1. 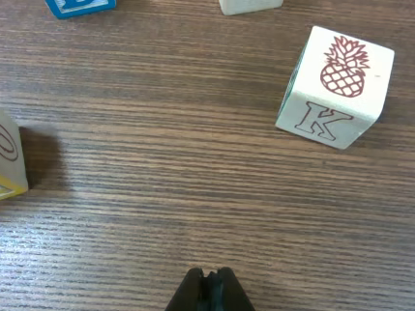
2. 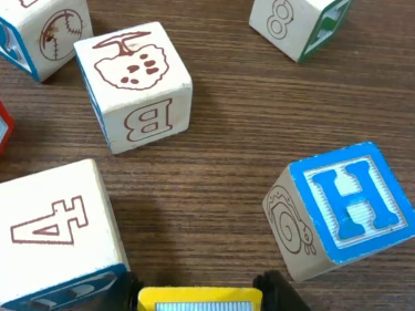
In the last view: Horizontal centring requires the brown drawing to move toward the right.
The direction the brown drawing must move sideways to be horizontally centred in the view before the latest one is left.
